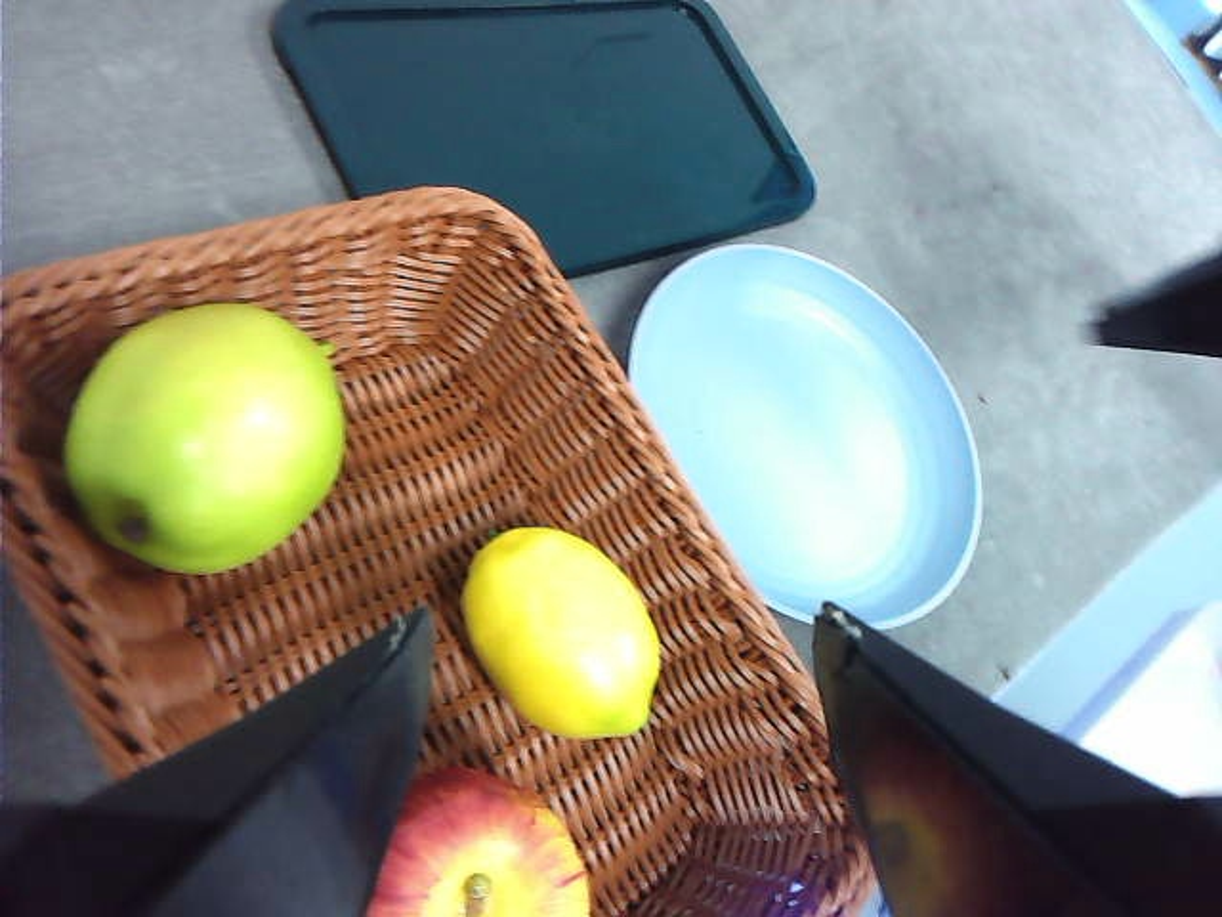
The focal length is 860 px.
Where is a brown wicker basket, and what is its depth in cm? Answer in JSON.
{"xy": [493, 415], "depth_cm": 35.3}
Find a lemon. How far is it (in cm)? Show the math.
Position in the image: (562, 631)
Edges: (480, 550), (648, 718)
Size in the image = sqrt((648 - 480)^2 + (718 - 550)^2) = 238 px
True size: about 7.8 cm
Depth = focal length * true size / size in the image = 860 * 7.8 / 238 = 28.2 cm
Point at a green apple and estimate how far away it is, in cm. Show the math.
Position in the image: (205, 428)
Edges: (204, 306), (204, 572)
Size in the image = 572 - 306 = 266 px
True size: about 7.8 cm
Depth = focal length * true size / size in the image = 860 * 7.8 / 266 = 25.2 cm
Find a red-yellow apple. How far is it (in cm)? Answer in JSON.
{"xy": [478, 849], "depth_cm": 22.6}
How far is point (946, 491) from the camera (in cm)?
47.0
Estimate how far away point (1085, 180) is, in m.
0.669
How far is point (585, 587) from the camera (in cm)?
28.3
